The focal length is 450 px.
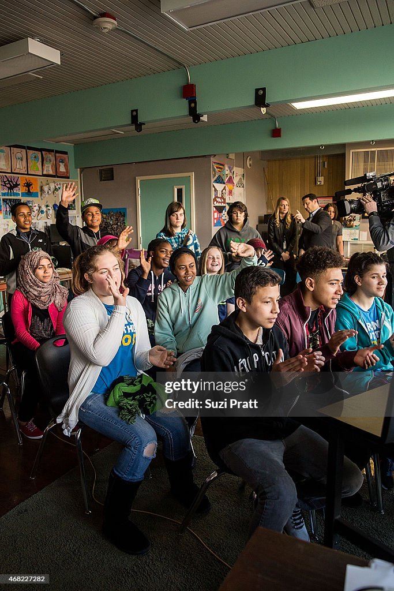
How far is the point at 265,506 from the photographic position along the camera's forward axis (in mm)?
1444

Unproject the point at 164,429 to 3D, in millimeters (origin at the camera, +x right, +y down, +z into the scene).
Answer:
(-141, 585, 1958)

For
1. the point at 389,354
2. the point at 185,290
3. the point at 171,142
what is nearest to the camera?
the point at 389,354

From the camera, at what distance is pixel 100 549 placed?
69.4 inches

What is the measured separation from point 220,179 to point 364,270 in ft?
16.6

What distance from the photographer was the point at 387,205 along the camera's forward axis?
3377 mm

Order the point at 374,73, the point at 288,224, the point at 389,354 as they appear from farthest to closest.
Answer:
the point at 288,224 → the point at 374,73 → the point at 389,354

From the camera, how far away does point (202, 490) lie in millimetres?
1718

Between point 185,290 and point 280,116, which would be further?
point 280,116

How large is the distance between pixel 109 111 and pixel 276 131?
2288mm

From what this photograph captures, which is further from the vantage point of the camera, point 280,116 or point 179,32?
point 280,116

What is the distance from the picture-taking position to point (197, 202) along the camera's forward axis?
6.97 m

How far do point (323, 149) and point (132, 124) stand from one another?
12.9 feet

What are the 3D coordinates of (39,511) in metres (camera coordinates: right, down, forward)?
(-0.71, 0.97, 2.01)

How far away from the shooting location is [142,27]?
3275 millimetres

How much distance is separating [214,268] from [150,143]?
4.20m

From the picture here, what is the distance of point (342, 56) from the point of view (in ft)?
11.2

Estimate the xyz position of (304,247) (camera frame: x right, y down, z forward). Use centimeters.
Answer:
(121, -53, 502)

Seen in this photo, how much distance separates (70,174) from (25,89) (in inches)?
111

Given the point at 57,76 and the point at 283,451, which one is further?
the point at 57,76

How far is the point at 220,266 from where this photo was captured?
324 centimetres

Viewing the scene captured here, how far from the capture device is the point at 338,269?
2197 mm

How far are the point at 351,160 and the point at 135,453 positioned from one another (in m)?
5.91
